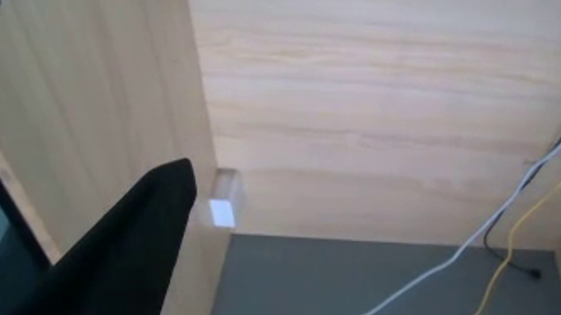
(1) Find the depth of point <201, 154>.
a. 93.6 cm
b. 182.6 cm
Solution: a. 93.6 cm
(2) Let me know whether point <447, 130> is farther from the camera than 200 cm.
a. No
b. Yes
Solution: a. No
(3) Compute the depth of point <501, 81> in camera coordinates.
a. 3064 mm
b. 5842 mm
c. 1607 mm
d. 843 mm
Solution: d. 843 mm
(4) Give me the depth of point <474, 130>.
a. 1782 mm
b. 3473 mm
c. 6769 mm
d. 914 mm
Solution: d. 914 mm
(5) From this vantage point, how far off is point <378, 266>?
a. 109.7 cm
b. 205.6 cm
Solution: a. 109.7 cm
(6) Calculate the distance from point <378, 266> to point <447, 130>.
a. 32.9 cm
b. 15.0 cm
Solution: a. 32.9 cm
